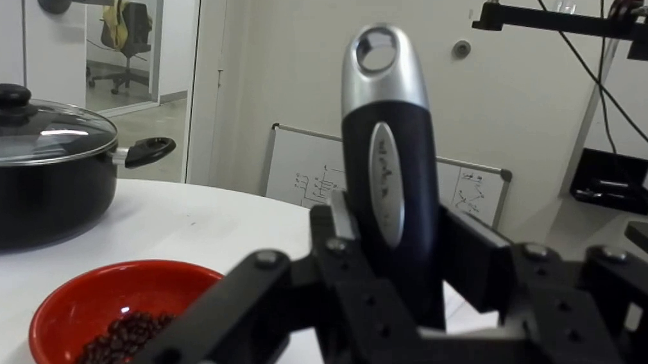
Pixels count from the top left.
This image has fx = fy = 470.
### nearer the camera? the spot at pixel column 241, row 51 or the black spoon at column 386, row 157
the black spoon at column 386, row 157

### Could you tell me how far apart the spot at pixel column 427, row 165 and the spot at pixel column 582, row 357 really are?
0.071 metres

### The spot at pixel column 459, row 16 vs the spot at pixel column 427, row 165: is the first one farther from the camera?
yes

### does the spot at pixel column 582, row 357 exceed 0.046 metres in distance from the camera
yes

### Does the spot at pixel column 183, row 334 fall at a range of less than 0.2 metres from the camera?
yes

### The spot at pixel column 389, row 206 is how far from the camera?
0.145 metres

### does the spot at pixel column 580, row 151 exceed 2.5 metres in distance from the camera
no

